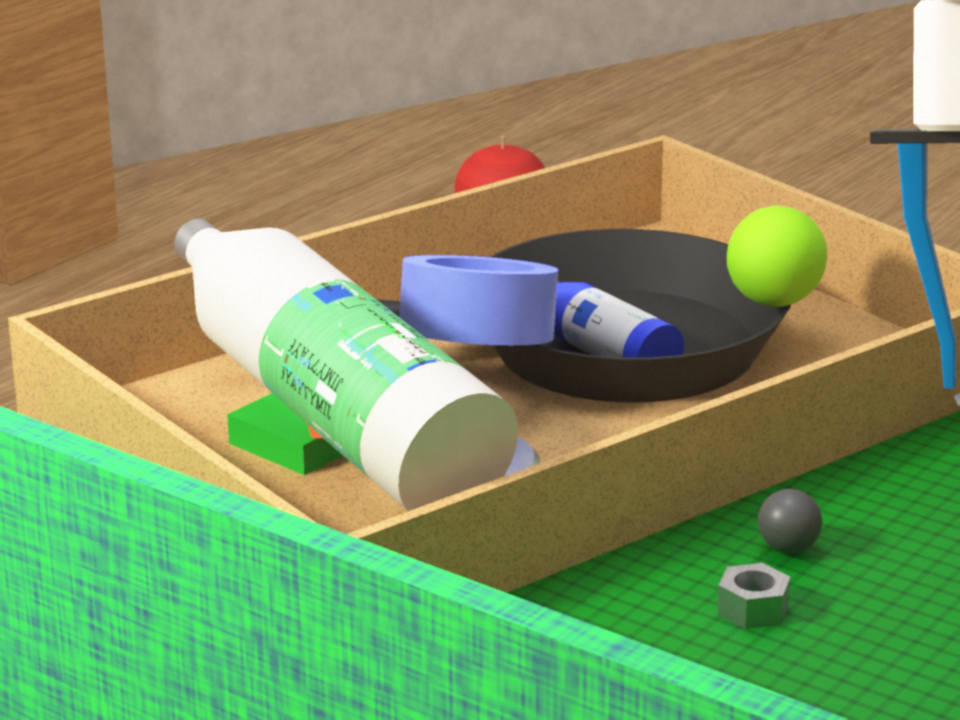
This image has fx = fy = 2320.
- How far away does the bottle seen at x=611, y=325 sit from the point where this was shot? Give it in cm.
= 165
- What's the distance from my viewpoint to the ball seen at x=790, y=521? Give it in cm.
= 142
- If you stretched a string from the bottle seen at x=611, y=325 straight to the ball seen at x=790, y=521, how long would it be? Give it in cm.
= 28
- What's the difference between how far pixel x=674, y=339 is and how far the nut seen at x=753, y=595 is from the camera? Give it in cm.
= 28
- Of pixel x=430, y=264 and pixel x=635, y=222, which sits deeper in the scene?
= pixel x=635, y=222
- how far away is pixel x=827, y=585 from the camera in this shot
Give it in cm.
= 141
